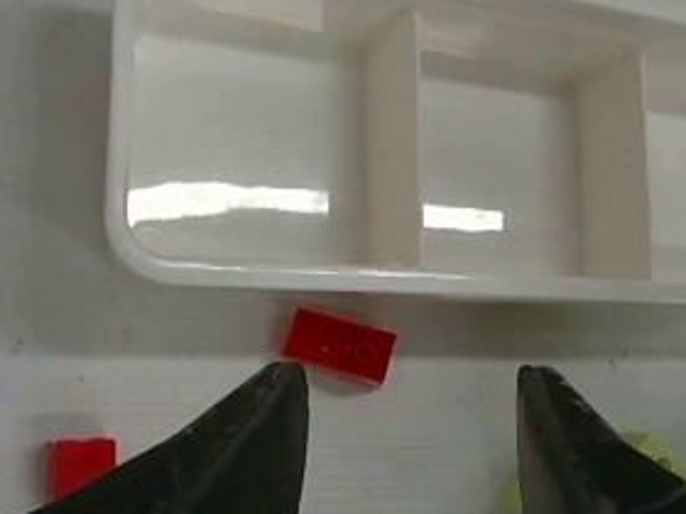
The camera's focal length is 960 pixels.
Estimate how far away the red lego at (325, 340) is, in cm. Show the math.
Real span ≈ 3.3 cm
Endpoints: (289, 329), (391, 362)
Apparent span = √((391 − 289)² + (362 − 329)²) = 107 px
Depth = focal length × real span / apparent span = 960 × 3.3 / 107 = 29.6 cm
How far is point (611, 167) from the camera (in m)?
0.338
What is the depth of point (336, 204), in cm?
30.7
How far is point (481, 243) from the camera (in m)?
0.331
